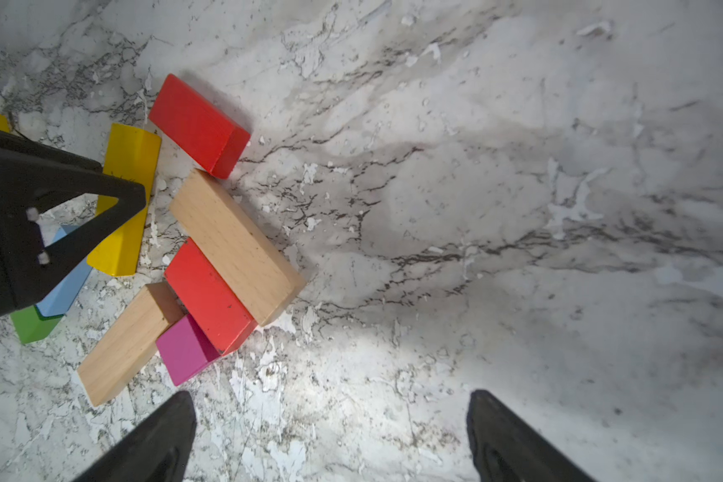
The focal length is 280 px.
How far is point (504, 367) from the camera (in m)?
0.12
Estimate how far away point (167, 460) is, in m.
0.08
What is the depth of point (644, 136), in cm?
10.9
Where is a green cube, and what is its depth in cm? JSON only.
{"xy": [33, 326], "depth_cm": 21.4}
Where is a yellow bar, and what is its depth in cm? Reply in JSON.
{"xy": [133, 147], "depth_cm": 17.8}
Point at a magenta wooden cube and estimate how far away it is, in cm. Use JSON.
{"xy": [189, 352], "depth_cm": 16.4}
